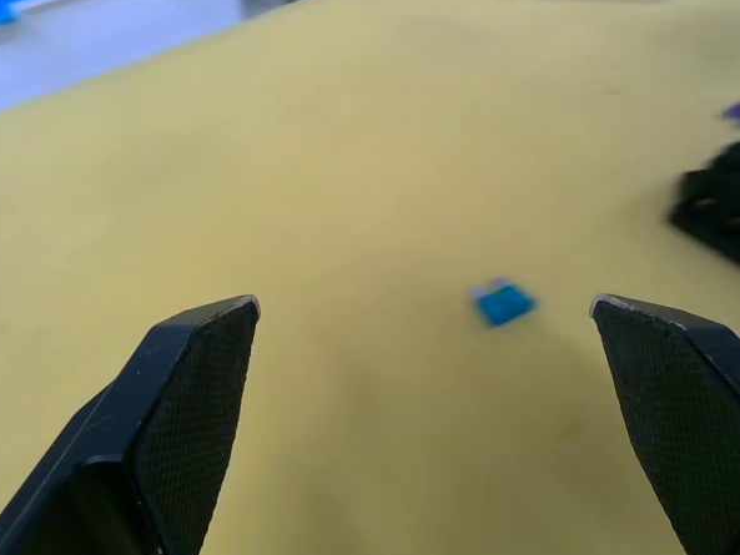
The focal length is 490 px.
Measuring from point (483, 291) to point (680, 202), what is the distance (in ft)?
0.296

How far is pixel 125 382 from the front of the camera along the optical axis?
64mm

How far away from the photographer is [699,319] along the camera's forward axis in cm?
7.7

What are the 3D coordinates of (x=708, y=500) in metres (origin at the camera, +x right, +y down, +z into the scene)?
(0.047, 0.031, 0.067)

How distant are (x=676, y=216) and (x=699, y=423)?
0.513 ft

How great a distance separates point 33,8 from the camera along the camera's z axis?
329 millimetres

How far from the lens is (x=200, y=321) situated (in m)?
0.077

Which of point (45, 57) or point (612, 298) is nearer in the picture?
point (612, 298)

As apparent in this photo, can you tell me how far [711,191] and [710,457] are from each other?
15.8 centimetres

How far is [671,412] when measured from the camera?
7.5cm

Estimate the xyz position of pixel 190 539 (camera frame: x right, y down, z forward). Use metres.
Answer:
(-0.025, 0.037, 0.070)

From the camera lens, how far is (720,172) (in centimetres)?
18.3

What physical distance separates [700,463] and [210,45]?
0.441m

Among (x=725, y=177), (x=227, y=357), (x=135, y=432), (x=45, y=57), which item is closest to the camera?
(x=135, y=432)

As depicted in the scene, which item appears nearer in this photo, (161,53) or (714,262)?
(714,262)

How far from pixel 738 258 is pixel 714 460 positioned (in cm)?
15.1

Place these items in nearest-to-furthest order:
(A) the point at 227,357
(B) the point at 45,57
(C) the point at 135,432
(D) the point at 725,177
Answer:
(C) the point at 135,432
(A) the point at 227,357
(D) the point at 725,177
(B) the point at 45,57

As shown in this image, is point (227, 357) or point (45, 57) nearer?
point (227, 357)

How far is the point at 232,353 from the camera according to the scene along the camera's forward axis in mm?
89

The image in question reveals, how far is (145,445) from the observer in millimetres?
58

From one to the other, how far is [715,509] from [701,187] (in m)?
0.162

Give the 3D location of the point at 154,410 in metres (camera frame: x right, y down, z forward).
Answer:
(-0.026, 0.016, 0.061)

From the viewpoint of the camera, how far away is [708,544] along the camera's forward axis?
67 millimetres
